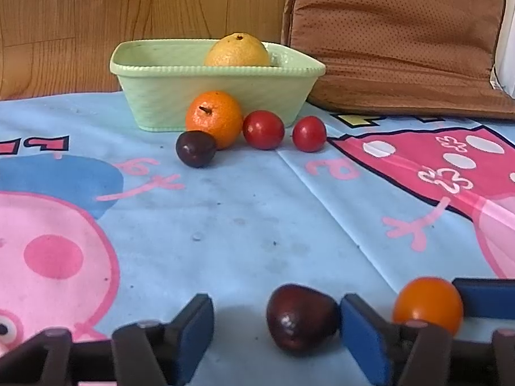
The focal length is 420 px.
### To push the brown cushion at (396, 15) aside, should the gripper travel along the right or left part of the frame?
Right

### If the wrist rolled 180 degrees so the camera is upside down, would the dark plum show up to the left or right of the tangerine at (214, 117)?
Left

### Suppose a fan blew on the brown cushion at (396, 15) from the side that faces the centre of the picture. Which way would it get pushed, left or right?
Right

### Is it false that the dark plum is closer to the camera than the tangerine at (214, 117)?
No

